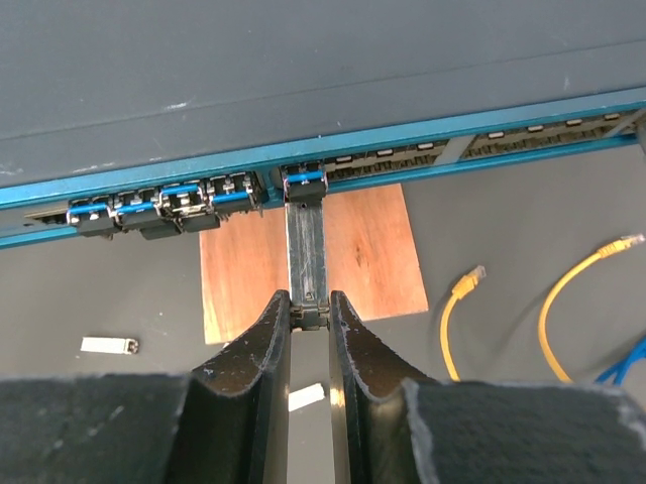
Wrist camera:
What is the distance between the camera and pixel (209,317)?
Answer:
Approx. 39.5 centimeters
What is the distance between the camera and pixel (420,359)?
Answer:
Approx. 38.3 centimeters
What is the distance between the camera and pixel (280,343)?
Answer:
Approx. 9.5 centimeters
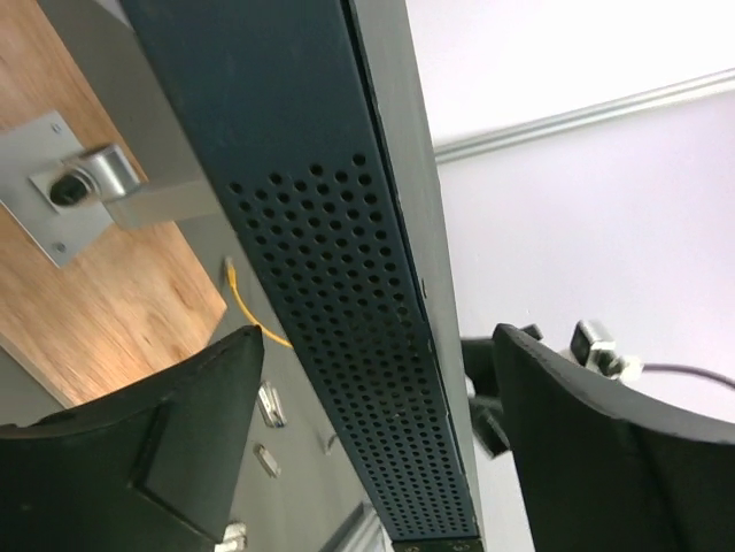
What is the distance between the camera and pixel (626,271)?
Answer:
Approx. 89.2 centimeters
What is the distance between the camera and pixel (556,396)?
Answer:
Approx. 9.6 centimeters
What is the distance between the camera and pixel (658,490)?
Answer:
Approx. 6.1 centimeters
